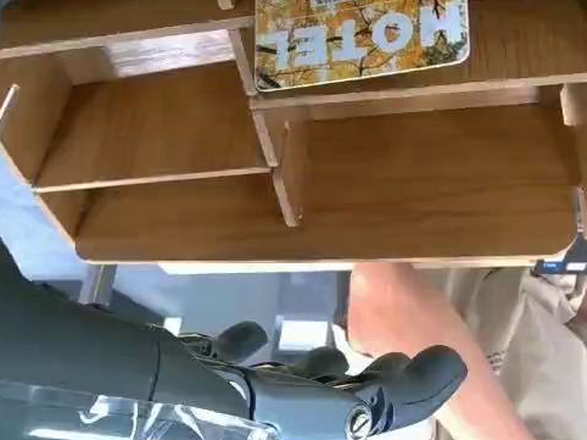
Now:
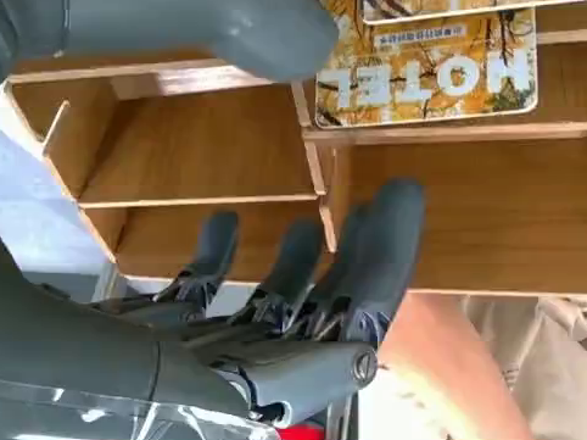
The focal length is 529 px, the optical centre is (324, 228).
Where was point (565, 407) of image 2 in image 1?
[552, 387]
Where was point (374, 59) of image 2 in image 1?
[310, 20]
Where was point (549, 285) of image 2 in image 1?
[506, 249]
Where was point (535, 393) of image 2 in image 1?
[522, 374]
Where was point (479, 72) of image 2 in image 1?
[412, 27]
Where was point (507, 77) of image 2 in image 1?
[439, 30]
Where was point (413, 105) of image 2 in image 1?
[349, 63]
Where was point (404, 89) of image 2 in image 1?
[341, 48]
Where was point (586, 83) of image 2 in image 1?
[526, 40]
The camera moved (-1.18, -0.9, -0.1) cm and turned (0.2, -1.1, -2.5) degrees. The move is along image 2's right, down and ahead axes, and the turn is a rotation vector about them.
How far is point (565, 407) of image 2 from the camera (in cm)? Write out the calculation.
In image 1: (552, 387)
Lens distortion: small
Without the rotation = (552, 387) rotated by (-0.2, 1.1, 2.5) degrees = (557, 400)
Shift in x = 557 - 565 = -8 px, too small to triangulate
Estimated depth ~ 68.7 cm
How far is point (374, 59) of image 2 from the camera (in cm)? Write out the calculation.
In image 1: (310, 20)
Lens distortion: small
Without the rotation = (310, 20) rotated by (-0.2, 1.1, 2.5) degrees = (329, 22)
Shift in x = 329 - 374 = -45 px
Pixels from centre = 329 - 324 = 5 px
Depth = (focal length * move right - pixels from centre * move ahead) / shift = (529 * (-1.18) - 5 * (-0.1)) / (-45) = (-624.22 - (-0.5)) / (-45) = -623.72 / (-45) = 13.9 cm
